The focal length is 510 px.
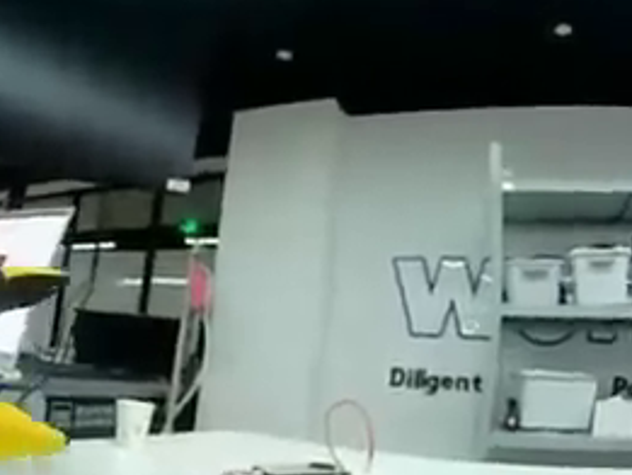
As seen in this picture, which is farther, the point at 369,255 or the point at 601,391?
the point at 369,255

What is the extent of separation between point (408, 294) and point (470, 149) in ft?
3.17

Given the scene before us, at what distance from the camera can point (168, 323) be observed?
3.55 m

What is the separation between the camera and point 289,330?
2833 millimetres

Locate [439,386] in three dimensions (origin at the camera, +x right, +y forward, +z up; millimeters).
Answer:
(700, 2686, -797)

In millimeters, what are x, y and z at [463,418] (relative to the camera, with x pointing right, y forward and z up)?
(832, 2588, -949)

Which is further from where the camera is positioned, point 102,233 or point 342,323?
point 102,233

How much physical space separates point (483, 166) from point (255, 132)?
1452 millimetres

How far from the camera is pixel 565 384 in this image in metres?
2.14

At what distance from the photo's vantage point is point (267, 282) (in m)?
2.95

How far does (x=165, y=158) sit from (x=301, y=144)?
2474mm

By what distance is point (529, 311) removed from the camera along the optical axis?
2083mm

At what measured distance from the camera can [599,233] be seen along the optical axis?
8.356 feet

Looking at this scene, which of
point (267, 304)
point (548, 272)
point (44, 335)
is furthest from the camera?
point (44, 335)

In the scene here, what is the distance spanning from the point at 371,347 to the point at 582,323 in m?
1.22

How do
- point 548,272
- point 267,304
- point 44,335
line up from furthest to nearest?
1. point 44,335
2. point 267,304
3. point 548,272

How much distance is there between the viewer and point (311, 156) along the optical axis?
3.10 meters

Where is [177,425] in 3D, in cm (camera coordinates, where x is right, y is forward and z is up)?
(-82.1, 291.4, -115.6)

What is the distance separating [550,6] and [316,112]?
159.7 cm

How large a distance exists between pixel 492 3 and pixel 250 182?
1.80 metres

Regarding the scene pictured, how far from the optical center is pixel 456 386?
2654mm

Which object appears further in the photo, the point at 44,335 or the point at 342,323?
the point at 44,335

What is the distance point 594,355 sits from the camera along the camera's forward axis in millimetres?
2428
